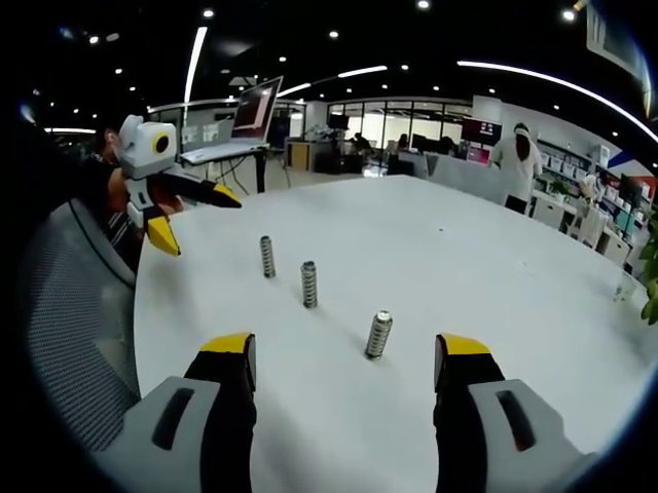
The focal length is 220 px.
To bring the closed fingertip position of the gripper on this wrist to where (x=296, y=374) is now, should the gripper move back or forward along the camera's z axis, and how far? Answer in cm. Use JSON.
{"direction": "forward", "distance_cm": 3.8}

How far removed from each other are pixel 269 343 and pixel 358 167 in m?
5.05

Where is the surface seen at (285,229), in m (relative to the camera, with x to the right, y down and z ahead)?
(-0.105, -0.030, 0.430)

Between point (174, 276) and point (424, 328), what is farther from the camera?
point (174, 276)

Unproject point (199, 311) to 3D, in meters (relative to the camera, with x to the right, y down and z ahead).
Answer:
(-0.164, 0.080, 0.214)

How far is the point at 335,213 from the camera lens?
531 mm

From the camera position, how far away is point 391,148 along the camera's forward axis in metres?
4.86

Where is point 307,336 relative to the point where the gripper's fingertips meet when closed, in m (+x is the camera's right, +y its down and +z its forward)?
(-0.034, 0.031, 0.079)

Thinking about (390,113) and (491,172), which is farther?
(390,113)

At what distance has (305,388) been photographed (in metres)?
0.15

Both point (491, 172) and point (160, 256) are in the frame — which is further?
point (491, 172)

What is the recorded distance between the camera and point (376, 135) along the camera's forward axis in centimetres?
523.3

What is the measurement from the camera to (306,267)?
219 millimetres

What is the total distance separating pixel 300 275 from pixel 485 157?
388.7cm

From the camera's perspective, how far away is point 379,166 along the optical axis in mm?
4688

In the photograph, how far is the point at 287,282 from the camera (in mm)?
281

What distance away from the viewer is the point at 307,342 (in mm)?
198

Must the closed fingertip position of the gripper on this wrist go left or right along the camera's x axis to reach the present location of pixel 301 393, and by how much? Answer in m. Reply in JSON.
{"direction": "left", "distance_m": 0.033}

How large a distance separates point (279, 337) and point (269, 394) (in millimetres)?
65

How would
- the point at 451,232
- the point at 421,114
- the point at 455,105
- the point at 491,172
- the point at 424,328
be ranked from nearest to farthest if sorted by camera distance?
the point at 424,328 < the point at 451,232 < the point at 491,172 < the point at 455,105 < the point at 421,114

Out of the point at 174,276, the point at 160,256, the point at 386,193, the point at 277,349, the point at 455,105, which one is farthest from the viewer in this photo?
the point at 455,105

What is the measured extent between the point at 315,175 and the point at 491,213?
13.238ft

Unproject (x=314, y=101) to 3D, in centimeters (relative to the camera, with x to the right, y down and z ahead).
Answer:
(-64.9, -399.4, 510.7)

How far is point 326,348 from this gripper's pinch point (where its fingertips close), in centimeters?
7.8

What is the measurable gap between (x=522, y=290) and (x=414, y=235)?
249 millimetres

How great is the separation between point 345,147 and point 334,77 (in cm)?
182.9

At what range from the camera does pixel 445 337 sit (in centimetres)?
9.3
